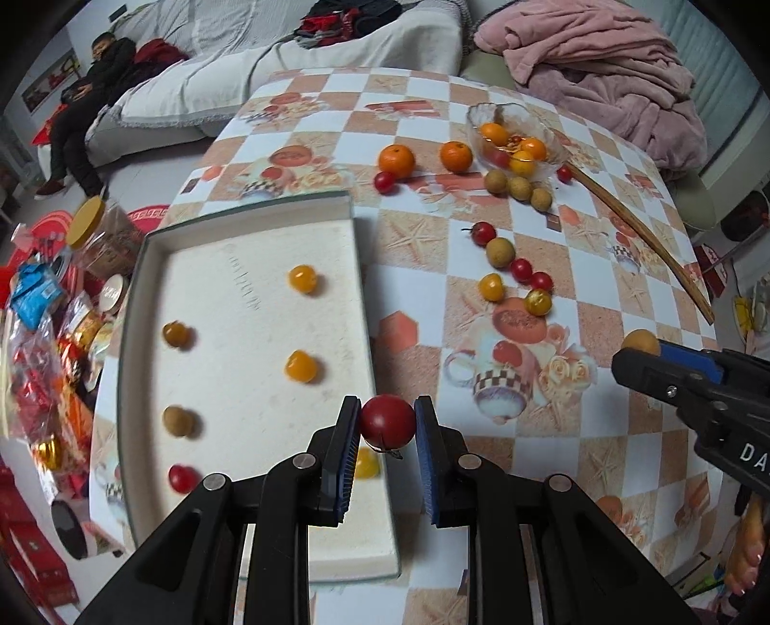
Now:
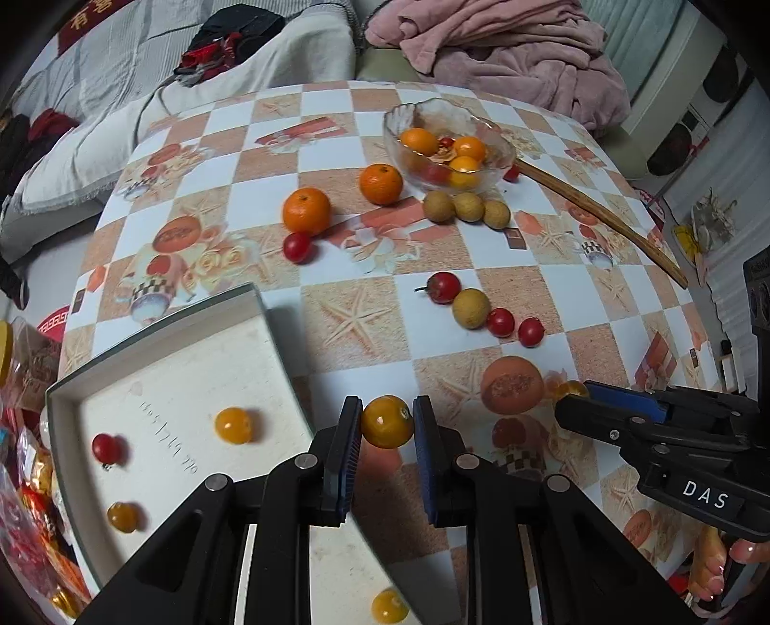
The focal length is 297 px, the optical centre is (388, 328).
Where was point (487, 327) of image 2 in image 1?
[510, 271]
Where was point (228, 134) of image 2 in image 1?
[343, 96]
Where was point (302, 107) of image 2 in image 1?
[408, 88]
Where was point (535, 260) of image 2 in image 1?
[566, 242]
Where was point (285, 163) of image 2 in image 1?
[386, 127]
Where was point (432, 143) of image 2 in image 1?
[504, 138]
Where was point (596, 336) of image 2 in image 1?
[605, 316]
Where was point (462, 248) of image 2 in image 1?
[507, 216]
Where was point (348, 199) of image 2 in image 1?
[429, 162]
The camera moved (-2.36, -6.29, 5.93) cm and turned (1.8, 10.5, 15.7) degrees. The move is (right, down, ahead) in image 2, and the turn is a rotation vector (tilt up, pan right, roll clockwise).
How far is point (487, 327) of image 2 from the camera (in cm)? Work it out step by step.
Match in image 1: (510, 271)
Lens distortion: too large to triangulate
Depth by eye ~ 19.5 cm
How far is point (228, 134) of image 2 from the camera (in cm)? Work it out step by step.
Match in image 1: (343, 96)
Lens distortion: too large to triangulate
Depth by eye ~ 26.4 cm
